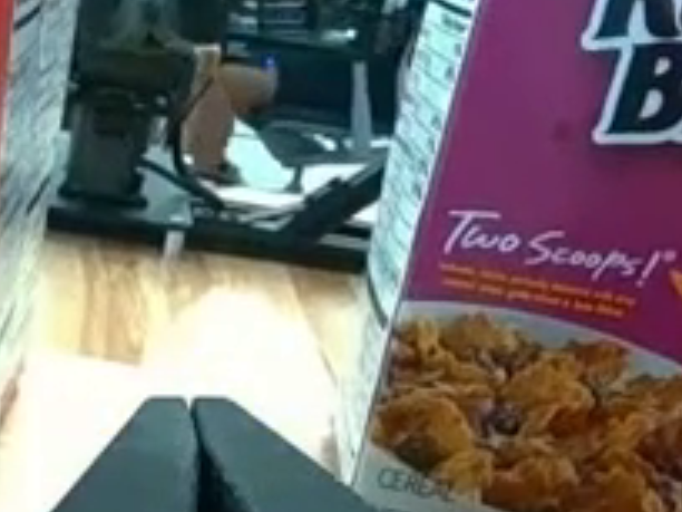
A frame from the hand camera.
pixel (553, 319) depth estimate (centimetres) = 17.3
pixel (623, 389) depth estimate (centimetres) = 17.8
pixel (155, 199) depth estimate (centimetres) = 76.0
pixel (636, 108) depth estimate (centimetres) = 16.3
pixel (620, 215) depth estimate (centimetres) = 16.8
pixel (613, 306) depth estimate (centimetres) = 17.3
